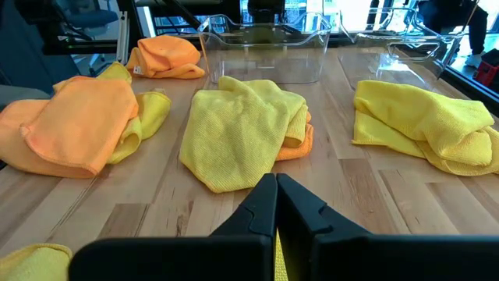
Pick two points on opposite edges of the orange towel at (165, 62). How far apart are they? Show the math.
Actual size ≈ 10.1 cm
Endpoints: (165, 78), (166, 35)
Apparent size = sqrt((166 - 165)^2 + (78 - 35)^2) = 43 px
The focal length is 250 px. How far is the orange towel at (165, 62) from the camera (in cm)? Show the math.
Depth = focal length * actual size / apparent size = 250 * 10.1 / 43 = 58.7 cm
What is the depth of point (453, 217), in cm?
25.8
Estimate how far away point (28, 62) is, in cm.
106.6
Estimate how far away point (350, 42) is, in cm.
72.6
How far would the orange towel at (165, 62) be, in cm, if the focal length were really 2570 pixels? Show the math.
Depth = focal length * actual size / apparent size = 2570 * 10.1 / 43 = 603.7 cm
